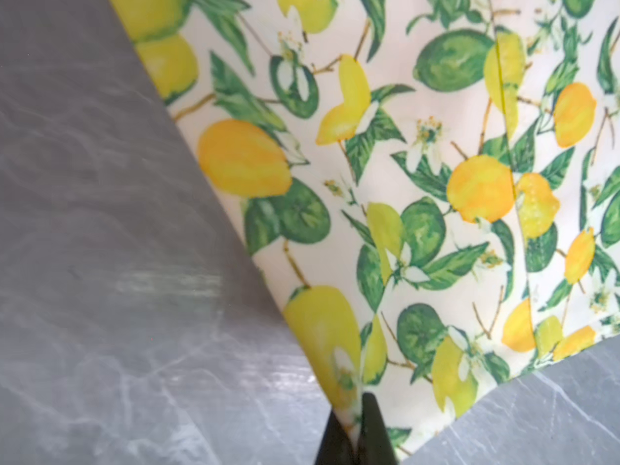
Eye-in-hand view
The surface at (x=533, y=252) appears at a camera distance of 4.9 inches.
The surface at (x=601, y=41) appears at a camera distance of 4.6 inches.
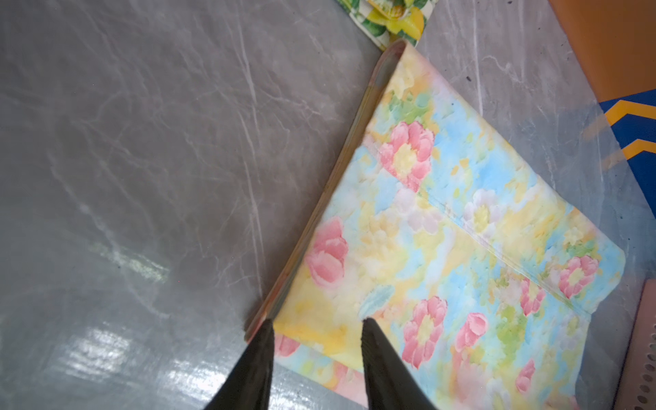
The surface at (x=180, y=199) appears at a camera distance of 4.6 inches.
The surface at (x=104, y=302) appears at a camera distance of 4.2 inches.
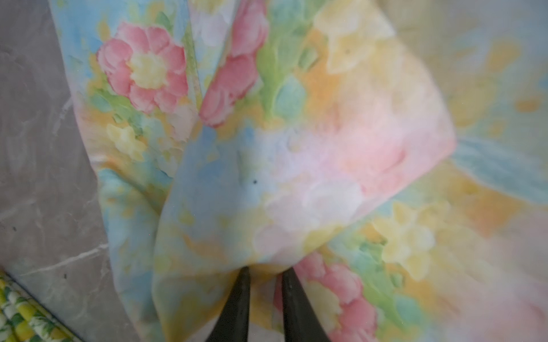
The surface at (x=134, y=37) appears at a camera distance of 4.1 inches.
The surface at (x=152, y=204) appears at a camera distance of 5.0 inches.
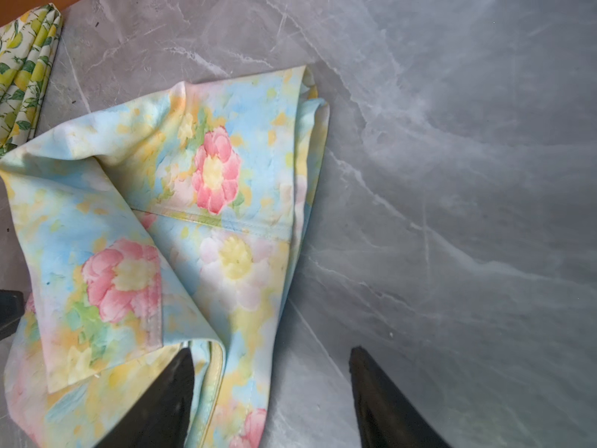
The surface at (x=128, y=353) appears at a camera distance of 4.3 inches.
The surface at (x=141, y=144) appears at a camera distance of 6.8 inches.
